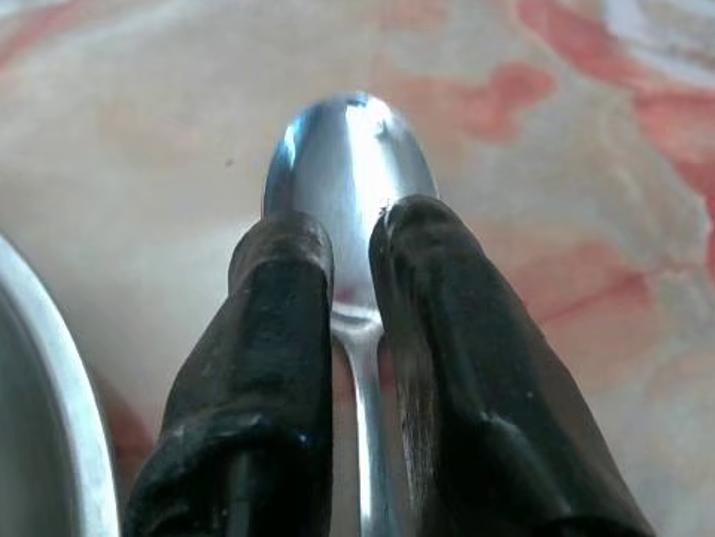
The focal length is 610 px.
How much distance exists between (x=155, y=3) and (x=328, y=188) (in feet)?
0.36

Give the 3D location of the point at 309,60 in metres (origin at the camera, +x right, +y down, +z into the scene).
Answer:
(-0.015, -0.064, 0.184)

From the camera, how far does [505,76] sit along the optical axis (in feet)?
0.60

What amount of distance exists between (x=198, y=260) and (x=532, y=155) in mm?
92

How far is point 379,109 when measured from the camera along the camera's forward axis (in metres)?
0.16

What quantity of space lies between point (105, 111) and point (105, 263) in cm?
6.0

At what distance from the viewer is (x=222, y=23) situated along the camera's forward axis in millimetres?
197

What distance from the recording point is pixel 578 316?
0.428ft

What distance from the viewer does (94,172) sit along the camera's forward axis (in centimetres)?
14.9

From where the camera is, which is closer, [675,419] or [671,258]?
[675,419]

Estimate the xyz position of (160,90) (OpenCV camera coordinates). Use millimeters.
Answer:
(-58, -52, 172)

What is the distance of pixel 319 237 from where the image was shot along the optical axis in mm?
112

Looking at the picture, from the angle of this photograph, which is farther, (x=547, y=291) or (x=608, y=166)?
(x=608, y=166)

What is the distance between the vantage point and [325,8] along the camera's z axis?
8.07 inches

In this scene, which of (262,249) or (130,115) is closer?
(262,249)

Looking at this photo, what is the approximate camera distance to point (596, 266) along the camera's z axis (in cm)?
14.0

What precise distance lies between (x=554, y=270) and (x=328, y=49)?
0.331ft

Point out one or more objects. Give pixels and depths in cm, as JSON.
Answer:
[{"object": "polished steel spoon", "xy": [349, 179], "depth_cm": 14.8}]
